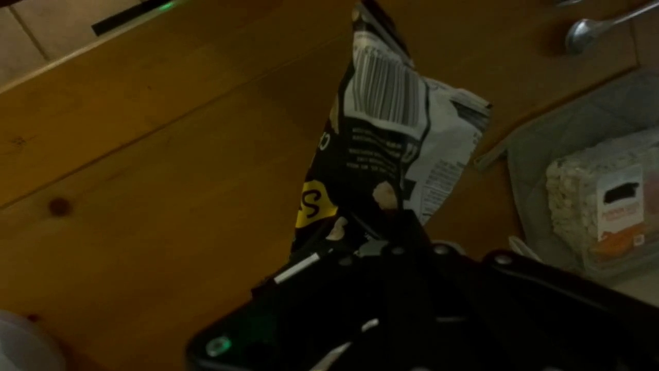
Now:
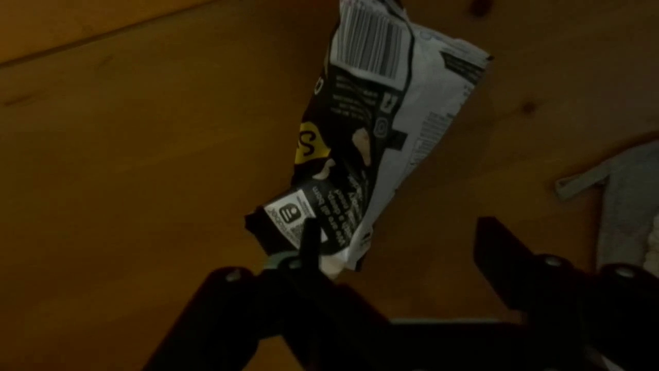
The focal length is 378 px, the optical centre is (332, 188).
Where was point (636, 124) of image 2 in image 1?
[515, 113]
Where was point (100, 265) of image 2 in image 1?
[177, 279]
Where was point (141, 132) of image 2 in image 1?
[195, 181]
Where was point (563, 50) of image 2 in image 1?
[455, 77]
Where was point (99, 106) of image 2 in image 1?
[167, 170]
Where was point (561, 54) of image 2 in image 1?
[454, 80]
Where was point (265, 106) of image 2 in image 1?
[273, 149]
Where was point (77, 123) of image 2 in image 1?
[154, 183]
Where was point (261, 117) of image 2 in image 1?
[271, 156]
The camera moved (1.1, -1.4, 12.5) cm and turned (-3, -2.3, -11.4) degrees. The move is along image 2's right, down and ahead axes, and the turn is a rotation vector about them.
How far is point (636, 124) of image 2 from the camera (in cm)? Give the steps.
In image 1: (515, 113)
Lens distortion: small
Corrected for the turn = (515, 113) rotated by (3, 2.3, 11.4) degrees = (550, 131)
Shift in x = 550 - 636 = -86 px
Pixels from centre = 550 - 332 = 218 px
Depth = (focal length × move right - pixels from centre × move ahead) / shift = (378 × 1.1 - 218 × 12.5) / (-86) = (415.8 - 2725) / (-86) = -2309.2 / (-86) = 26.9 cm
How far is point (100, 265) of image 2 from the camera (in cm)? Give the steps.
In image 1: (177, 279)
Lens distortion: small
Corrected for the turn = (177, 279) rotated by (3, 2.3, 11.4) degrees = (183, 227)
Shift in x = 183 - 100 = 83 px
Pixels from centre = 183 - 332 = -149 px
Depth = (focal length × move right - pixels from centre × move ahead) / shift = (378 × 1.1 - (-149) × 12.5) / 83 = (415.8 - (-1862.5)) / 83 = 2278.3 / 83 = 27.4 cm
